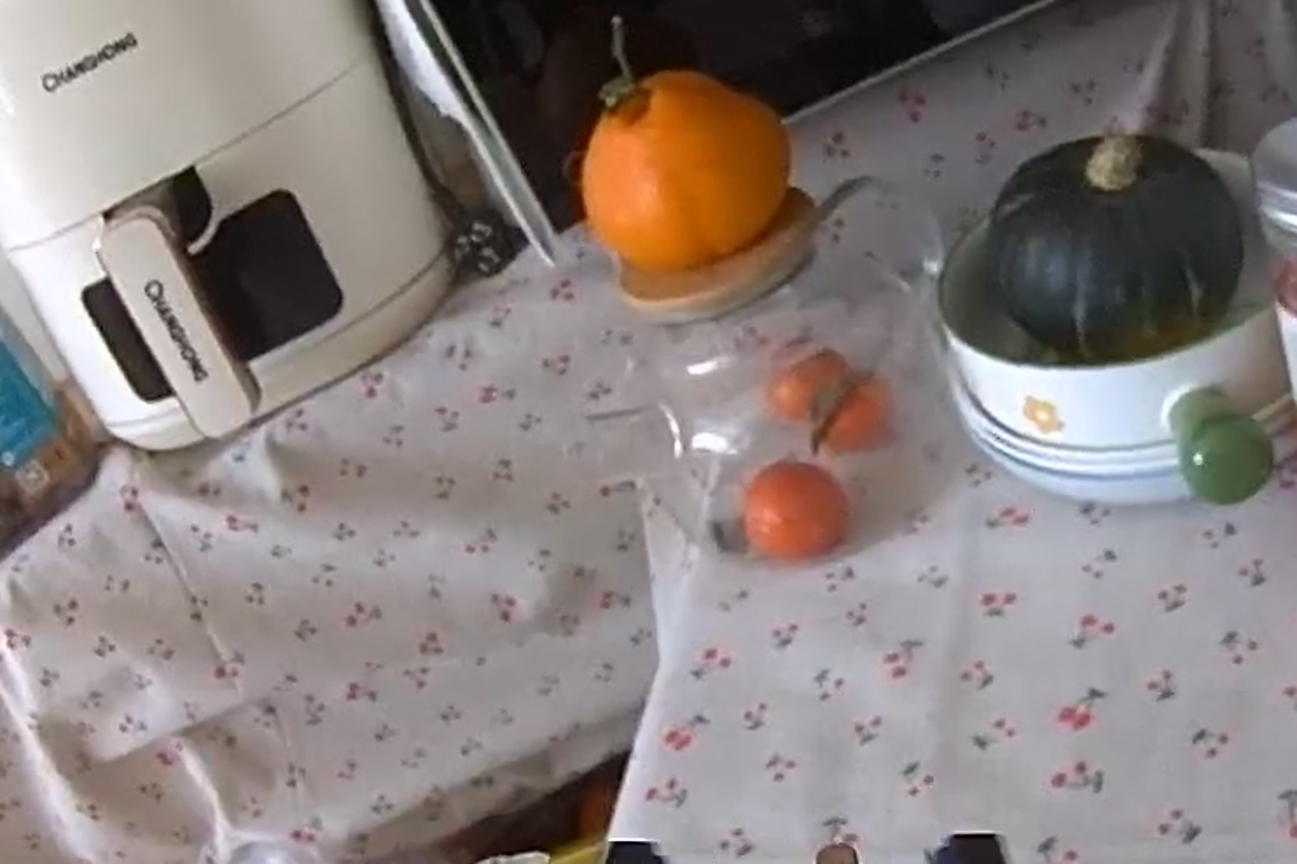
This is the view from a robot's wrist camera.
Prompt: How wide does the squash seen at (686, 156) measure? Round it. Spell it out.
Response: Eight centimetres

